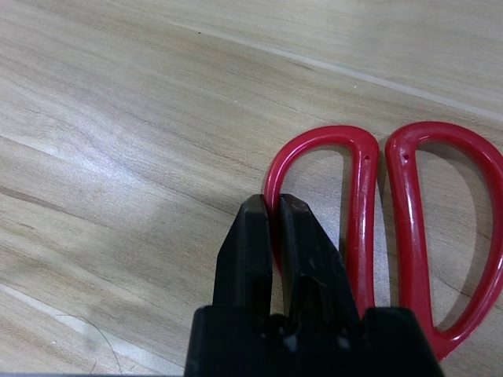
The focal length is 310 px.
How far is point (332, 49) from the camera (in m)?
0.133
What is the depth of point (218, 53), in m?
0.137
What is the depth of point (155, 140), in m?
0.131
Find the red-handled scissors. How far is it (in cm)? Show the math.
Location: (402, 144)
Edges: (440, 121), (461, 342)
Size in the image = sqrt((461 - 440)^2 + (342 - 121)^2) = 222 px
True size: about 8.0 cm
Depth = focal length * true size / size in the image = 310 * 8.0 / 222 = 11.2 cm
